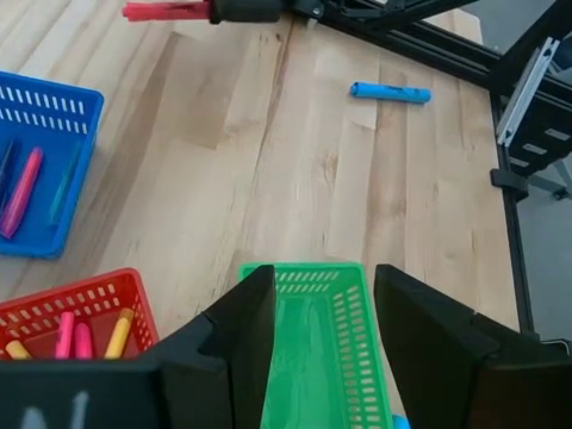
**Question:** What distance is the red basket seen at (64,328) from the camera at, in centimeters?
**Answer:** Close to 28.2 cm.

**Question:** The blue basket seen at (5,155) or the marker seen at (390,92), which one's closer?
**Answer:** It looks like the blue basket is nearer.

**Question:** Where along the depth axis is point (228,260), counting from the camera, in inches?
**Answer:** About 14.6 in.

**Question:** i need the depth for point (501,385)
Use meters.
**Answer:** Roughly 0.052 m.

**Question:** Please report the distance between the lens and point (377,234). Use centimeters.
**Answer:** Looks like 43.3 cm.

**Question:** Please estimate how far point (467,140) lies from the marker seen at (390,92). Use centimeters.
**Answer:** Just about 13.6 cm.

